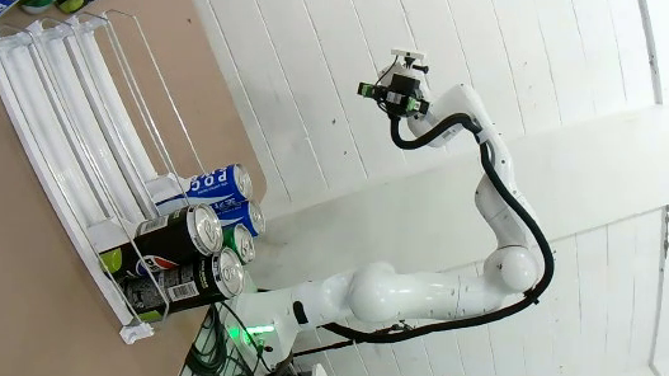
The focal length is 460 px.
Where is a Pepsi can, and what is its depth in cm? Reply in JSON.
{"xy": [169, 240], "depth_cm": 44.0}
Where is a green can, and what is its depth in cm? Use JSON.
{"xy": [239, 240], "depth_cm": 54.2}
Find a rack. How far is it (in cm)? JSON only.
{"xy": [56, 69], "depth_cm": 45.1}
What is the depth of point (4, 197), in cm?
35.7
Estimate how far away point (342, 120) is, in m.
1.946
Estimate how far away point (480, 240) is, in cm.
209.9
